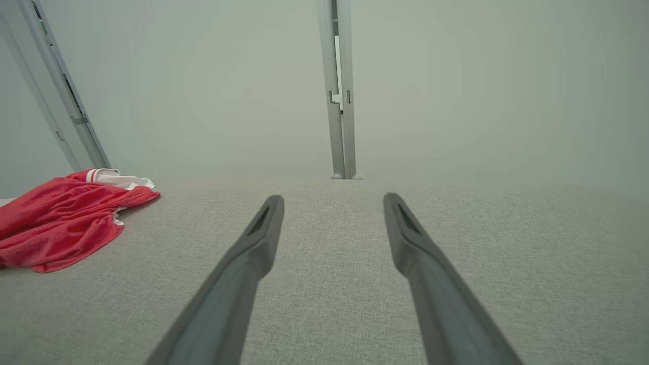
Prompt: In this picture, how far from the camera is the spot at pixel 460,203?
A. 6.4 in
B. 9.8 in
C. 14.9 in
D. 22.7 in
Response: C. 14.9 in

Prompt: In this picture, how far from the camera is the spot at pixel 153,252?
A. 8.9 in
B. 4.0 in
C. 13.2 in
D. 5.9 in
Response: C. 13.2 in

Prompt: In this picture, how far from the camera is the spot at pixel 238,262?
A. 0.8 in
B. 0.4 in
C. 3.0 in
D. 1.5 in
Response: C. 3.0 in

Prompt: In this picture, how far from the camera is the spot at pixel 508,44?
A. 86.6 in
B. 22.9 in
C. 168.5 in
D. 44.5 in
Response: B. 22.9 in

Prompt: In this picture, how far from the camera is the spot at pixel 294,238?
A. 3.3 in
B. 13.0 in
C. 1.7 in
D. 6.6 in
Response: B. 13.0 in

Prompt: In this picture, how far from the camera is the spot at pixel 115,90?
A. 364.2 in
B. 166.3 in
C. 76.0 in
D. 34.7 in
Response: D. 34.7 in

